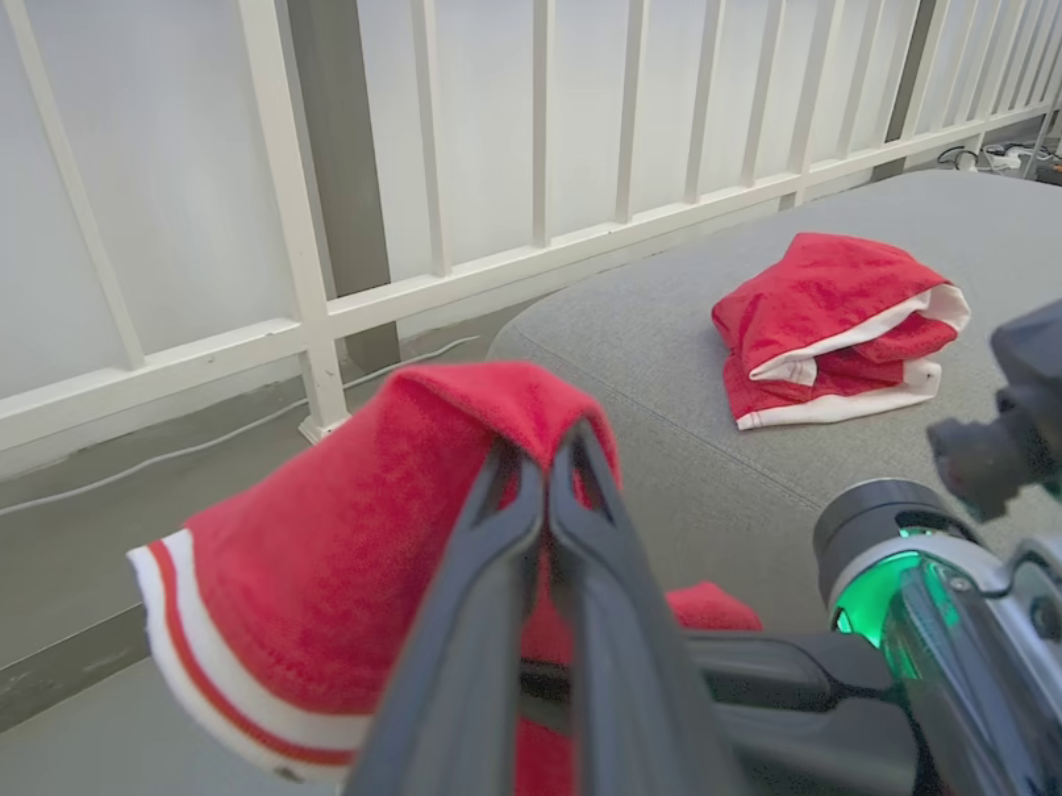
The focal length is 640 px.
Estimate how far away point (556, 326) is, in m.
0.627
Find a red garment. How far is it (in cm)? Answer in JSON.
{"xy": [833, 325], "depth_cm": 46.7}
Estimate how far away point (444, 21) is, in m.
0.989
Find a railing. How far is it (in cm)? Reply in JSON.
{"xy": [998, 45], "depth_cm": 184.6}
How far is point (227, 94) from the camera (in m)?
0.850
